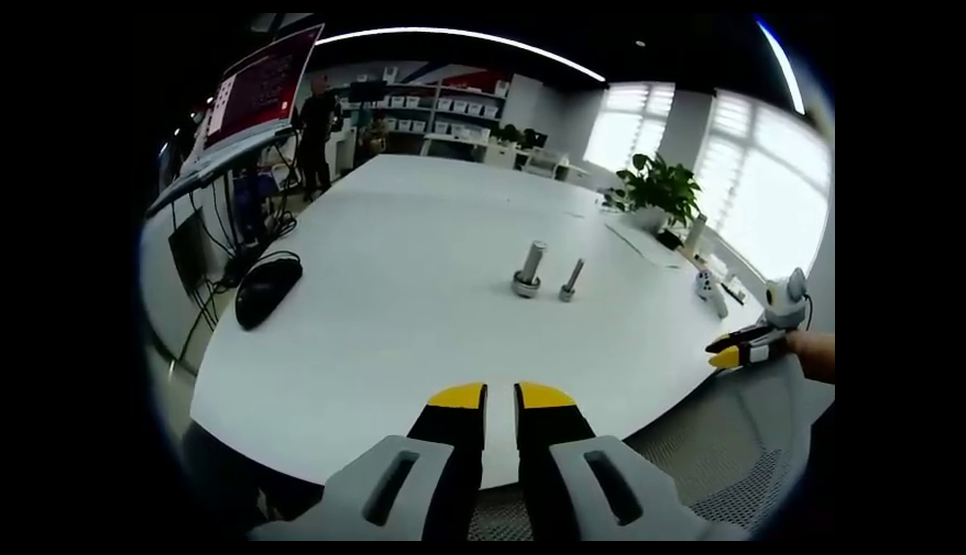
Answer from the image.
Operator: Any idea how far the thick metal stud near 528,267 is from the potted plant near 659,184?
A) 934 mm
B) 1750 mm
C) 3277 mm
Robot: A) 934 mm
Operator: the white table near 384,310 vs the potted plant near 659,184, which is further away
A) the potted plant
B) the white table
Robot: A) the potted plant
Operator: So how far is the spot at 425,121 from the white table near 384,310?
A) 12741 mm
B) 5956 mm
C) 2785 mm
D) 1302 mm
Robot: B) 5956 mm
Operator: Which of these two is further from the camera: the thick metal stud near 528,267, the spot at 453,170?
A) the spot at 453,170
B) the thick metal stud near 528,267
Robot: A) the spot at 453,170
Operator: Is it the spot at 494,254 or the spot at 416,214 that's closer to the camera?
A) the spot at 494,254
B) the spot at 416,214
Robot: A) the spot at 494,254
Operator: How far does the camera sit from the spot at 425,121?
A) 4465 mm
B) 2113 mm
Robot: A) 4465 mm
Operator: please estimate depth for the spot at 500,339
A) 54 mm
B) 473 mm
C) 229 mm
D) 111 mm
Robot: C) 229 mm
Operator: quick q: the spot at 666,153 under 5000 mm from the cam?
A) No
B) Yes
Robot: B) Yes
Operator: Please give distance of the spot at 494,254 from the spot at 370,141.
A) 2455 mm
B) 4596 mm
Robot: B) 4596 mm
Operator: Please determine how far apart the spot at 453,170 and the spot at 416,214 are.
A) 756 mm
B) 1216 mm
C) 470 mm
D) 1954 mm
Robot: C) 470 mm
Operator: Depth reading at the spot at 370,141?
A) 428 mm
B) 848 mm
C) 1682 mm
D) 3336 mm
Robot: D) 3336 mm
